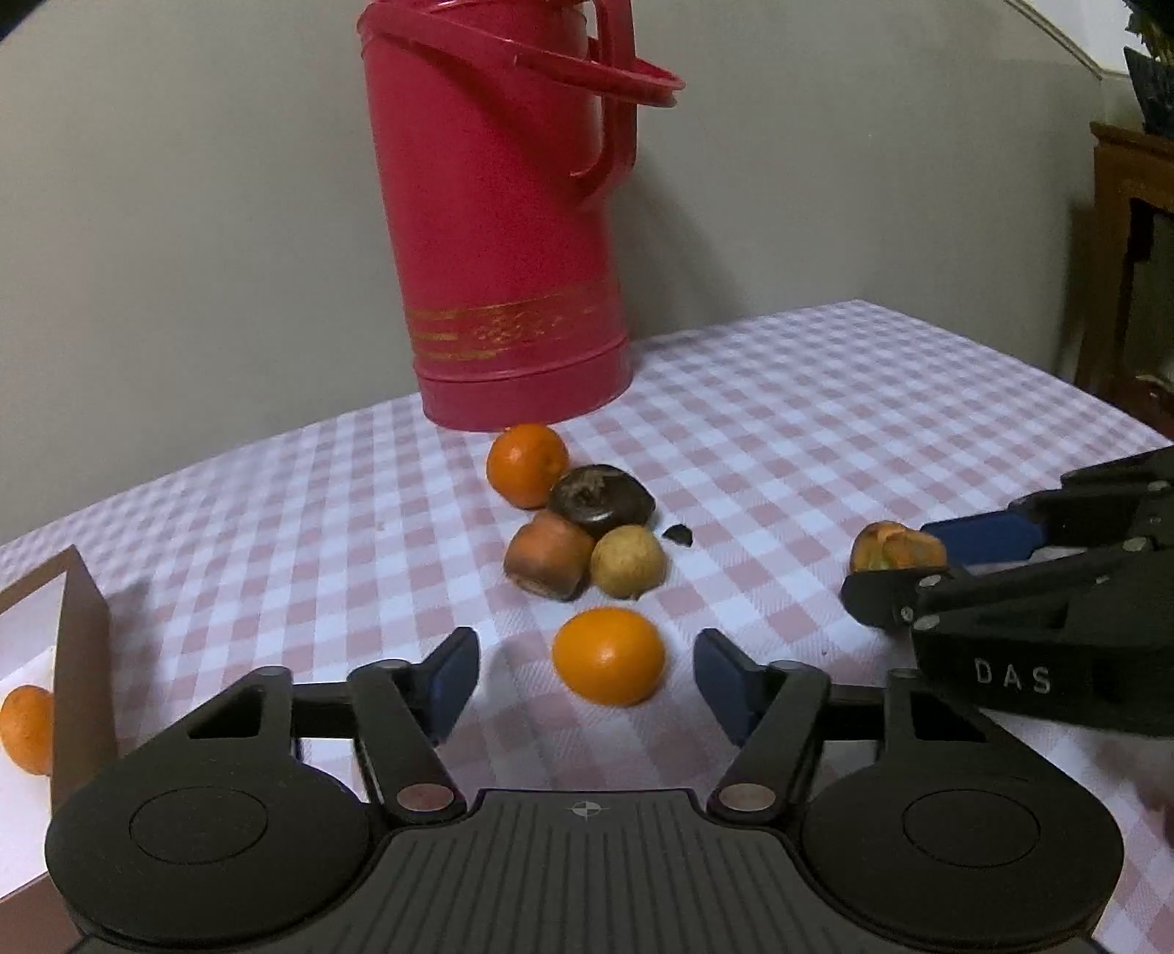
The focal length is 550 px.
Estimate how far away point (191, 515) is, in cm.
29.9
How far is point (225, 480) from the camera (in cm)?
33.5
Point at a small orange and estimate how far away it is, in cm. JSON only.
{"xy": [609, 654], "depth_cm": 15.1}
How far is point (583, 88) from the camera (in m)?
0.205
